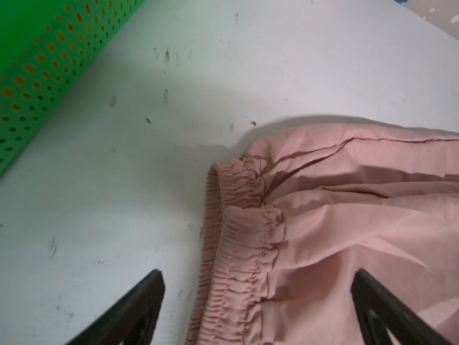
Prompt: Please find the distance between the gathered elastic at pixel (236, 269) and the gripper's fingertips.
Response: 59 mm.

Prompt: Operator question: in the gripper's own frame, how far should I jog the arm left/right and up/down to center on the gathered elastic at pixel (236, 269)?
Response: 15 mm left; 42 mm down.

